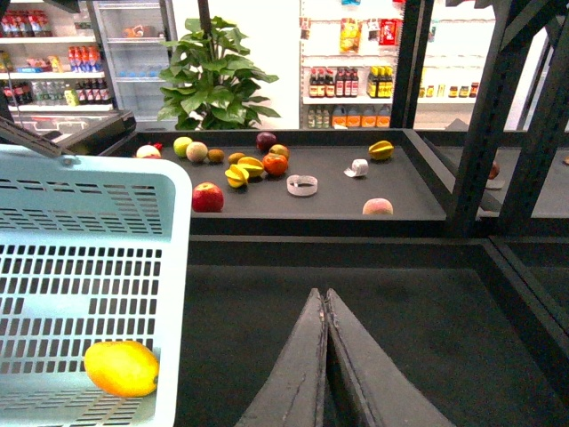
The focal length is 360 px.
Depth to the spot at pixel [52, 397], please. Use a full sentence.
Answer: The spot at pixel [52, 397] is at a depth of 42.2 centimetres.
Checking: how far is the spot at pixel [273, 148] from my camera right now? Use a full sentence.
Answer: Seen from the camera, the spot at pixel [273, 148] lies at a depth of 133.5 centimetres.
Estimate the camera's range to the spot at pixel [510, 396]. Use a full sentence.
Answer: Judging by eye, the spot at pixel [510, 396] is 53.6 centimetres from the camera.
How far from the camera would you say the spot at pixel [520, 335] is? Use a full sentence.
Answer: In this image, the depth of the spot at pixel [520, 335] is roughly 62.5 centimetres.
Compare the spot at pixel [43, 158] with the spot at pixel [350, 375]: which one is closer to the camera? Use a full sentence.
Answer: In the comparison between the spot at pixel [43, 158] and the spot at pixel [350, 375], the closer to the camera is the spot at pixel [350, 375].
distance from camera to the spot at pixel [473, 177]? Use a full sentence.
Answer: The spot at pixel [473, 177] has a depth from the camera of 74.7 centimetres.
